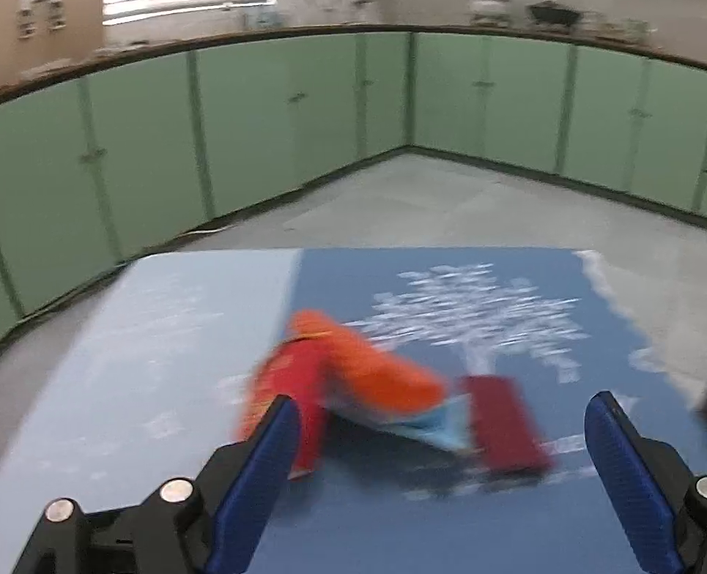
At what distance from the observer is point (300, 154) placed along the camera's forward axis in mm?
1941

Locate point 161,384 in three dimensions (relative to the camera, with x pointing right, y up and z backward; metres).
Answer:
(-0.163, -0.080, -0.344)

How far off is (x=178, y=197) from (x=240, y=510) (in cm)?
167.0

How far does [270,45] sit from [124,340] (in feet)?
5.157

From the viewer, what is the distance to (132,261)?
150.9cm

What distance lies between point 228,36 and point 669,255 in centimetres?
188.6

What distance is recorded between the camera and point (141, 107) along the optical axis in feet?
4.346

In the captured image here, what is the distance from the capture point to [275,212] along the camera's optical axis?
1.899m

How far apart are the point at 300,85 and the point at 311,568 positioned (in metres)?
1.889

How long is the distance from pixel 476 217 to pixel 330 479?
1.616m

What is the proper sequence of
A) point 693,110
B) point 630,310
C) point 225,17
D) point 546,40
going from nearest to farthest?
point 630,310 → point 693,110 → point 546,40 → point 225,17

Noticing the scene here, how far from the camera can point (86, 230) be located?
4.358 feet

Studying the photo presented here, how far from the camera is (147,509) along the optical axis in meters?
0.071

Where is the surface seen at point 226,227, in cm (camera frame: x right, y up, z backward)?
(-53.2, 23.9, -179.2)

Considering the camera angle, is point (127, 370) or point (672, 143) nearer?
point (127, 370)

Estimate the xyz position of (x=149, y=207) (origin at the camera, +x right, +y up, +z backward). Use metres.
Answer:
(-0.751, 0.277, -1.497)

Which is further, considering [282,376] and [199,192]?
[199,192]

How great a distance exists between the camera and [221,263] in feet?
1.651

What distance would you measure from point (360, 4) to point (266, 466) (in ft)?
9.705

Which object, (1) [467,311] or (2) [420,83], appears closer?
(1) [467,311]

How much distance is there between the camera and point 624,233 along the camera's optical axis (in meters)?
1.569

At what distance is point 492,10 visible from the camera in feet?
6.571

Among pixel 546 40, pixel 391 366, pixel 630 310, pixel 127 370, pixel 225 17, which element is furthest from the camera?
pixel 225 17
